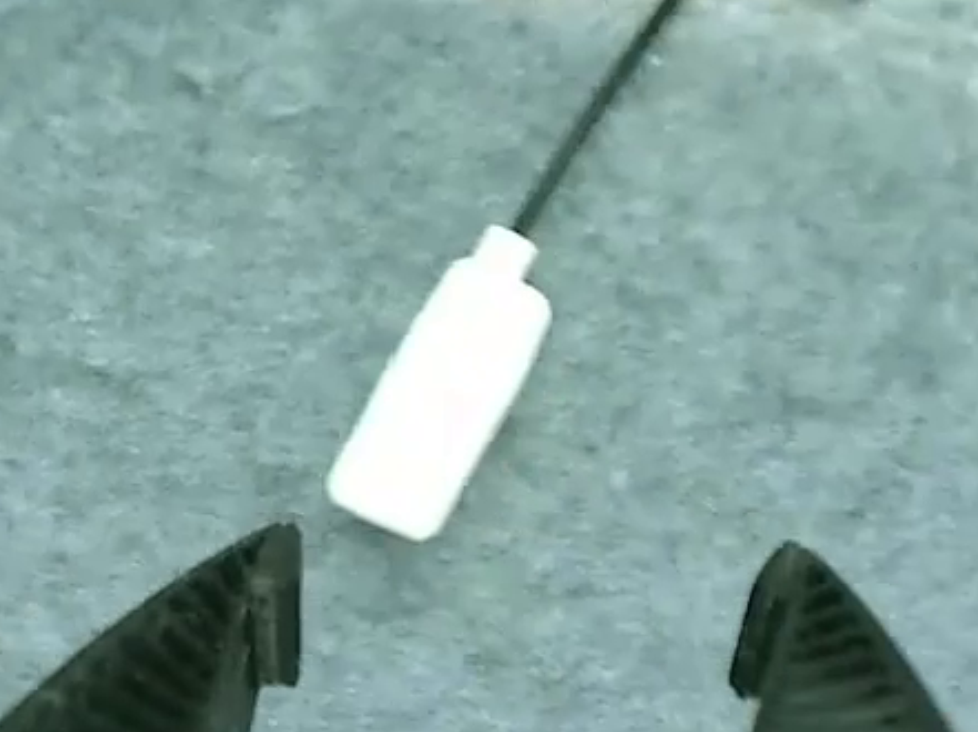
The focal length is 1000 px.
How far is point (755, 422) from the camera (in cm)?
20.3
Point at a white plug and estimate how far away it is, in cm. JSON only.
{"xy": [453, 380], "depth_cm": 17.7}
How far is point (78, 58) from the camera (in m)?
0.18
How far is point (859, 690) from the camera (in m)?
0.10
